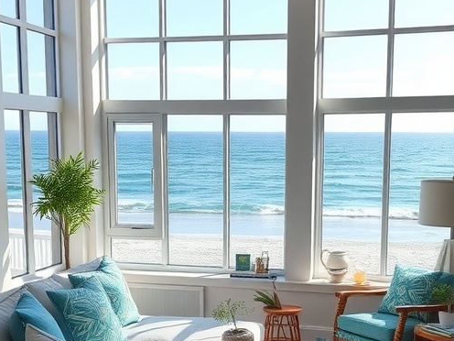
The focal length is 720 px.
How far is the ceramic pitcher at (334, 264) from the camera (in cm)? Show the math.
Endpoints: (335, 251), (335, 283)
True size ~ 29.5 cm
Size in the image = 283 - 251 = 32 px
Distance from the camera = focal length * true size / size in the image = 720 * 29.5 / 32 = 663.8 cm
